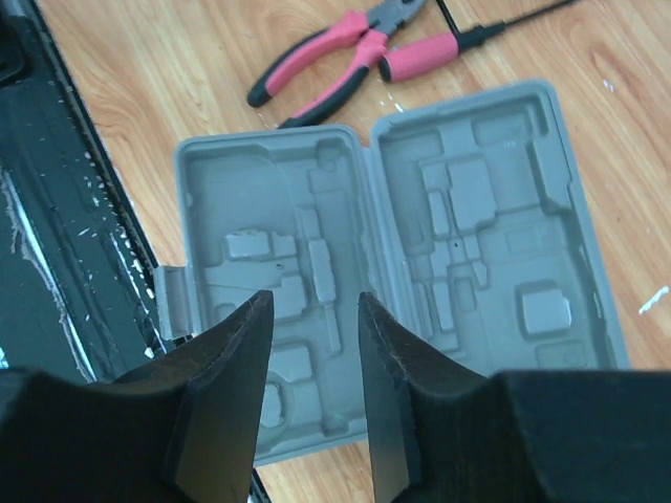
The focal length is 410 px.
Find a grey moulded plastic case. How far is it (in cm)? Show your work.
Position in the image: (457, 219)
Endpoints: (160, 319), (586, 206)
Span in pixels = sqrt((586 - 160)^2 + (319 - 206)^2) = 441 px
Real span ≈ 28.6 cm
Distance = focal length * real span / span in pixels = 410 * 28.6 / 441 = 26.6 cm
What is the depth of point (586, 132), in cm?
29.1
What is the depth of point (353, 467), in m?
0.27
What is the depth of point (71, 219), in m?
0.31
